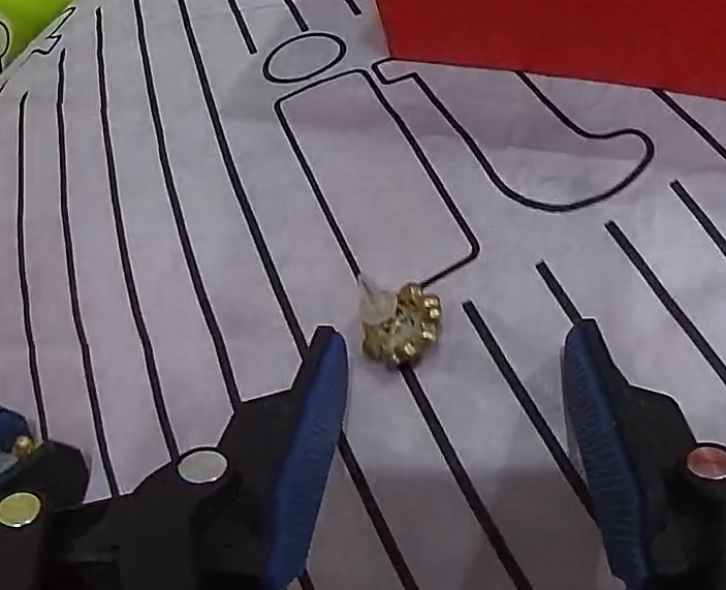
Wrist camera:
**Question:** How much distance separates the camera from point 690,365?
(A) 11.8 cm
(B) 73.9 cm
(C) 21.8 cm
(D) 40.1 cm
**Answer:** A

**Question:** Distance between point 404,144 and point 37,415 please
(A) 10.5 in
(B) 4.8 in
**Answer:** B

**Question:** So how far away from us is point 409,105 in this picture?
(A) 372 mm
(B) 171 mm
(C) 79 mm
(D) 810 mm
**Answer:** B

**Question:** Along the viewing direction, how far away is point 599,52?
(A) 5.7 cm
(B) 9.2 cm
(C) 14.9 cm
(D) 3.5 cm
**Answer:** C

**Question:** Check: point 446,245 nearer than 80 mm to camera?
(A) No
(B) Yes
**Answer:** A

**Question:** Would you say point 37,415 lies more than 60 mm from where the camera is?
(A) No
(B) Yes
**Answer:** B

